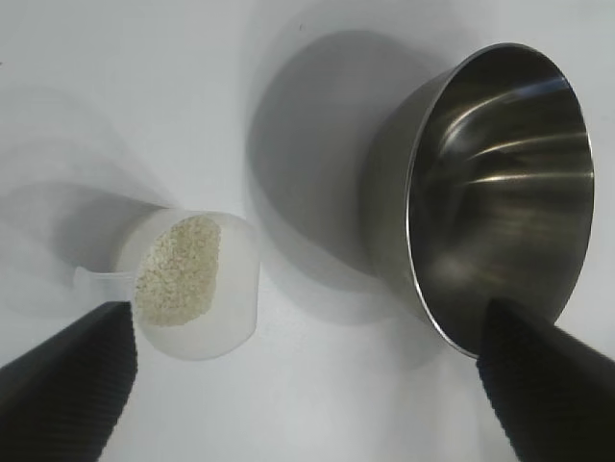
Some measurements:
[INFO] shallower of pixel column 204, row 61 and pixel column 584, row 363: pixel column 584, row 363
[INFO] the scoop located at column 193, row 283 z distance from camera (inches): 11.3
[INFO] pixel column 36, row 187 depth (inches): 10.7
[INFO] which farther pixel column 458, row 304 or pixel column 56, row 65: pixel column 458, row 304
